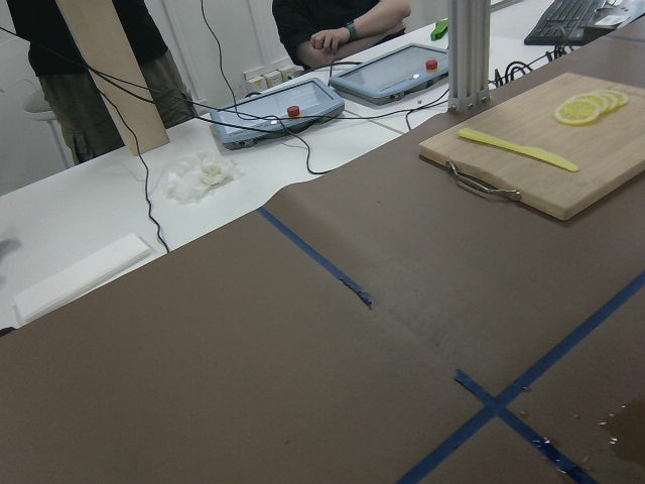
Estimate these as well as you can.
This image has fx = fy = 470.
1. I need to know which of point (198, 165) and point (303, 374) is farther from the camera.
Options: point (198, 165) | point (303, 374)
point (198, 165)
2. I need to know which of point (531, 370) and point (324, 202) is farther from the camera.
Options: point (324, 202) | point (531, 370)
point (324, 202)
3. I need to know which of point (361, 341) and point (246, 171) is farther from the camera.
Options: point (246, 171) | point (361, 341)
point (246, 171)
4. Q: distance between point (155, 148) and point (246, 171)?
Options: 0.681 m | 0.311 m
0.311 m
